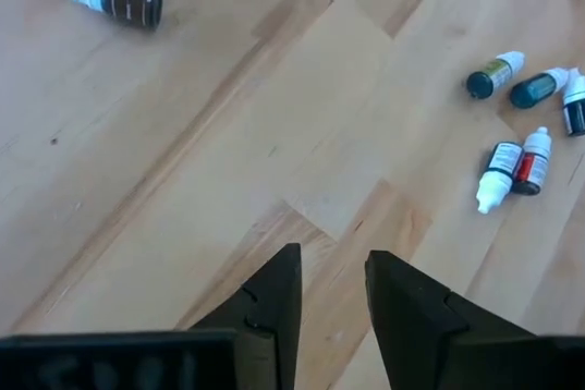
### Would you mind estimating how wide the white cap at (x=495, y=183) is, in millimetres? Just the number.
15

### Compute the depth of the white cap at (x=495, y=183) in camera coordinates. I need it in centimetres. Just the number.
21.6

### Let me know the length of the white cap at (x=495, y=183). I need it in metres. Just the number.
0.026

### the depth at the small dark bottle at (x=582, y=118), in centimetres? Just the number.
24.8

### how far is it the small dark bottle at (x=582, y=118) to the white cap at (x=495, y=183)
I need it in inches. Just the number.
3.9

